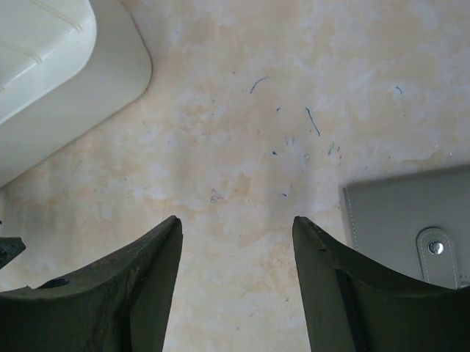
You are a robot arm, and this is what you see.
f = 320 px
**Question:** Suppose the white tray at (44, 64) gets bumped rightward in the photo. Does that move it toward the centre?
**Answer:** yes

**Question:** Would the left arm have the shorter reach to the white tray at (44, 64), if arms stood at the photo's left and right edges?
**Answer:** yes

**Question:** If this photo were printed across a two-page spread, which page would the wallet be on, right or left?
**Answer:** right

